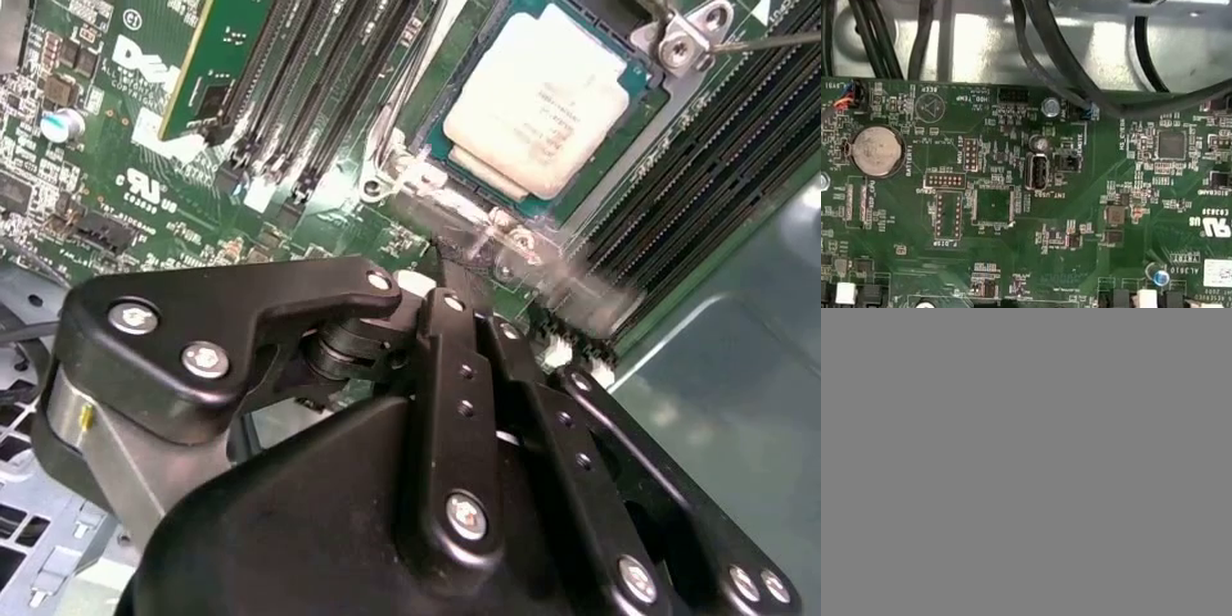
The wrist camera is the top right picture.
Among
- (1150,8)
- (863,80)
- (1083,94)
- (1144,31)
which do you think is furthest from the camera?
(1144,31)

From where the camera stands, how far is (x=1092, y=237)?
0.621 ft

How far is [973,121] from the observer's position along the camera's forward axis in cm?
18.3

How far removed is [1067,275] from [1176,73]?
0.10 metres

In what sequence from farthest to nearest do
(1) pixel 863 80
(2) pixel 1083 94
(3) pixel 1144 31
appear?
(3) pixel 1144 31
(1) pixel 863 80
(2) pixel 1083 94

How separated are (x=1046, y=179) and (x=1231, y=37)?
113 millimetres

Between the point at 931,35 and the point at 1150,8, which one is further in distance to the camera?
the point at 931,35

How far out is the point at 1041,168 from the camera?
17.5cm

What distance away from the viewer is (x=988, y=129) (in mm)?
183

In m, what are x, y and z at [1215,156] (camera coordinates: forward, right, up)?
(0.196, 0.079, -0.001)

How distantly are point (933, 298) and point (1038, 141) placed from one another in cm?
7.8

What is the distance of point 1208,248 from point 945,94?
0.13 meters

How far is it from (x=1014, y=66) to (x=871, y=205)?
0.286 feet

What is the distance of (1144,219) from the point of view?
192 mm

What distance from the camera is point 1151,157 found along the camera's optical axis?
0.19m

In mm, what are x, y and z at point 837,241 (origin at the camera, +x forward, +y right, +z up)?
(175, -78, -37)

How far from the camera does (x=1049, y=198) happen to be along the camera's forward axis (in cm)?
18.7

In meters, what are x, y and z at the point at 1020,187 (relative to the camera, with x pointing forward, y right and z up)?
(0.185, -0.003, -0.014)

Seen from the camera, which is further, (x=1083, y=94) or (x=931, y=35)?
(x=931, y=35)

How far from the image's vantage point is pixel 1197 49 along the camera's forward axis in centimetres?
21.0

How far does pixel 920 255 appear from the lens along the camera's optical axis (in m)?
0.18

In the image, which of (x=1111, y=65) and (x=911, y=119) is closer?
(x=911, y=119)

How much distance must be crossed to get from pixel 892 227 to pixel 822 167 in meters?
0.04
